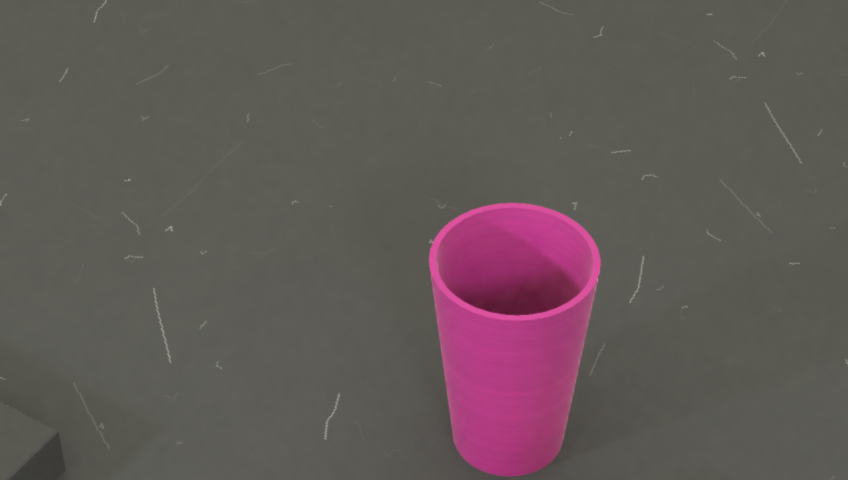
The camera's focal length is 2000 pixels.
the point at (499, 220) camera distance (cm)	86
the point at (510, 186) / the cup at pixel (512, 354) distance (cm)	22
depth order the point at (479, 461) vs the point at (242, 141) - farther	point at (242, 141)
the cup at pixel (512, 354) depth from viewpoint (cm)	83
